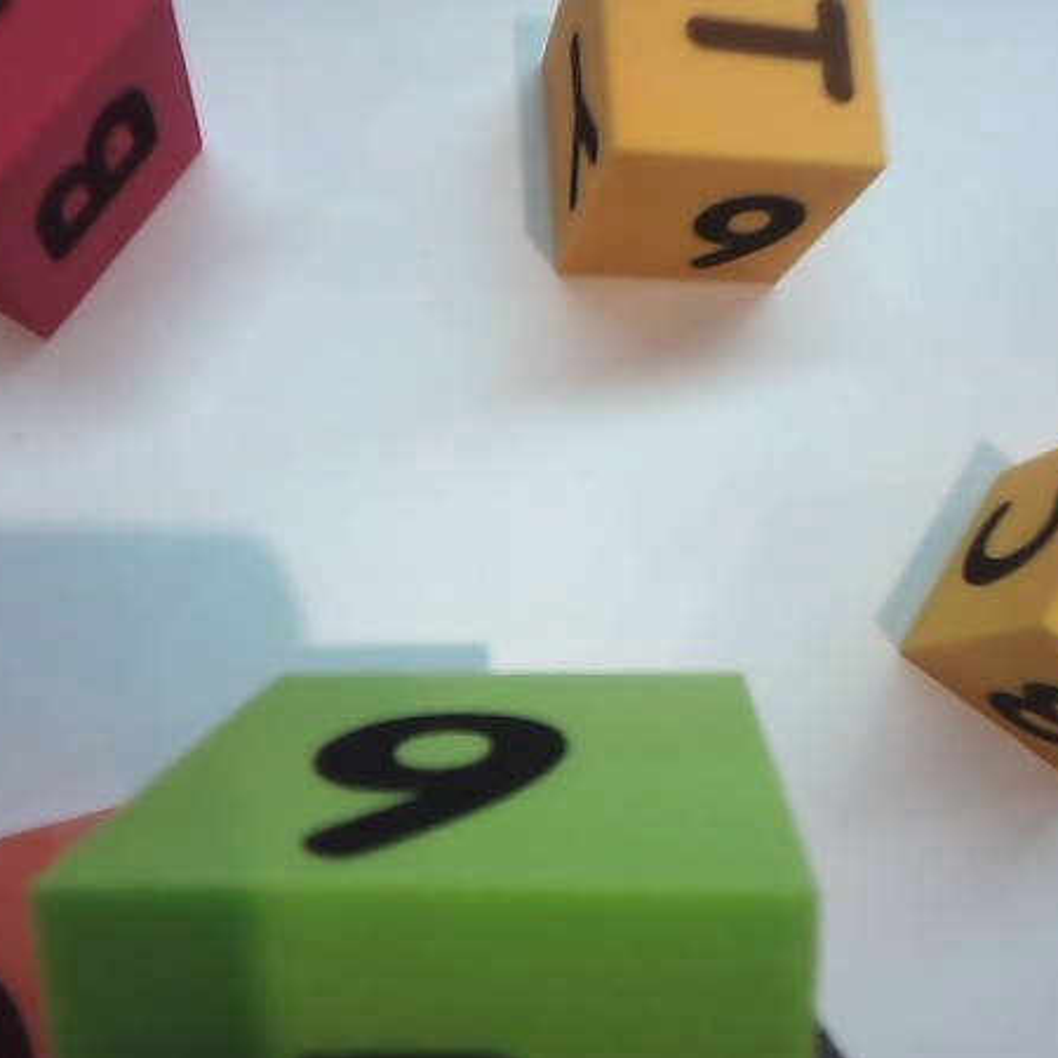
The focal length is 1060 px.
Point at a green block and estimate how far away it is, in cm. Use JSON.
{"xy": [490, 899], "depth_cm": 6.7}
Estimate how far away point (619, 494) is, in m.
0.220
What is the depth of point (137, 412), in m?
0.202
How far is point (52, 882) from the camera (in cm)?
6.8
